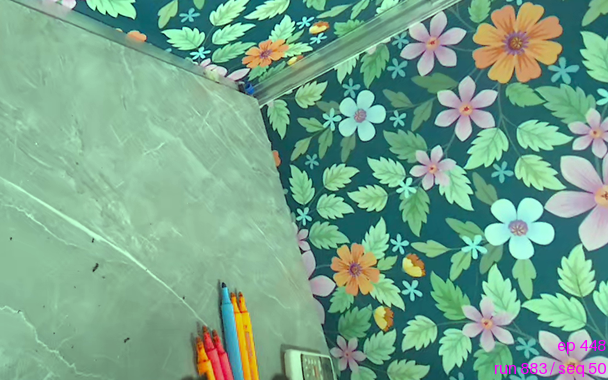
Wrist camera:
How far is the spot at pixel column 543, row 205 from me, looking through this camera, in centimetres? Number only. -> 71.7
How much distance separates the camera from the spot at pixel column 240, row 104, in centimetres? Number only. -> 76.8
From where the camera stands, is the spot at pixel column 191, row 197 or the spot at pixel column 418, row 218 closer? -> spot at pixel column 191, row 197
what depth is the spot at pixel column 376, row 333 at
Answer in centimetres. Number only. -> 81.7
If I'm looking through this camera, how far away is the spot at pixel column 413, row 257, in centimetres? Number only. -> 79.1
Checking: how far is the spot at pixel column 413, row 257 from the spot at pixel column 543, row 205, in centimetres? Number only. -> 20.8
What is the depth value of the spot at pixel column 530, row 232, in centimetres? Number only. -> 72.4
